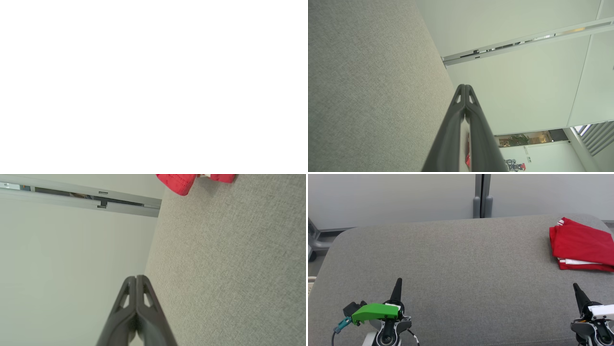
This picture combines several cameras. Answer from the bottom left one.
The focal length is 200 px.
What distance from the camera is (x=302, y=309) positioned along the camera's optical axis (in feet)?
0.505

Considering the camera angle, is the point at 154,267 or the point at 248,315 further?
the point at 154,267

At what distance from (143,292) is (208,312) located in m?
0.169

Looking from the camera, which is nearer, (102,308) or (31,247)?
(31,247)

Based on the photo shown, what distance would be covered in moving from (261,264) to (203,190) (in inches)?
5.42

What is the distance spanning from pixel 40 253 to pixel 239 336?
33.20 inches

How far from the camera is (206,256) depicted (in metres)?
0.258

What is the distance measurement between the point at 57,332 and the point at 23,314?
0.698 feet

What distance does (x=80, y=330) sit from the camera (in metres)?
1.093

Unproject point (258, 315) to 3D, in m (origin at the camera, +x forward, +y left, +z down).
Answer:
(0.186, -0.092, 0.049)

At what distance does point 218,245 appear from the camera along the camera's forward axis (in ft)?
0.787

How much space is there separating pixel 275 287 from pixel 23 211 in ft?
2.747

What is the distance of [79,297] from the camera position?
97.9 cm

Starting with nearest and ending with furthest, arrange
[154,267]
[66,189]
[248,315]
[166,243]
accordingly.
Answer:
[248,315] < [166,243] < [154,267] < [66,189]

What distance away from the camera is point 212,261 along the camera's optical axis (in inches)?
9.66

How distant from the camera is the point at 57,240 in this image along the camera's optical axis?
2.661 feet

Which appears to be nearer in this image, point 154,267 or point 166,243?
point 166,243

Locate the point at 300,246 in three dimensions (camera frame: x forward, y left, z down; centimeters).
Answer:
(15.8, -10.7, -1.0)

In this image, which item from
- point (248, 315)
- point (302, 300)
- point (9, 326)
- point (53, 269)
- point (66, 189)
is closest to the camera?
point (302, 300)

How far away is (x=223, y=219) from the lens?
235 millimetres

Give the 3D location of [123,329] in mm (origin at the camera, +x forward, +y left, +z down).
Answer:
(71, 10, 25)

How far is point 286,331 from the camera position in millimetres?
164

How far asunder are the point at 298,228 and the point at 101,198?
2.381ft
